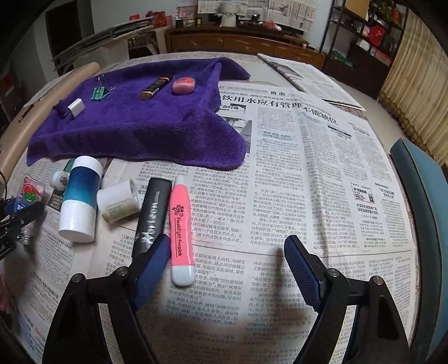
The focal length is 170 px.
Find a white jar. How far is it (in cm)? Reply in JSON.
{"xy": [119, 203], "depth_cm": 11.0}
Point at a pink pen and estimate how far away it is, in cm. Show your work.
Position in the image: (181, 232)
Endpoints: (169, 232), (191, 231)
Size in the image = sqrt((191 - 169)**2 + (232 - 231)**2) = 22 px
Actual size ~ 1.5 cm
Depth = focal length * actual size / size in the image = 170 * 1.5 / 22 = 11.6 cm
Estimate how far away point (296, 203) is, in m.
0.146
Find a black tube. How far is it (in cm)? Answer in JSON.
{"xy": [153, 216], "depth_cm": 12.1}
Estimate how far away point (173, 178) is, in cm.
15.1
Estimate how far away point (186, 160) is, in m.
0.157
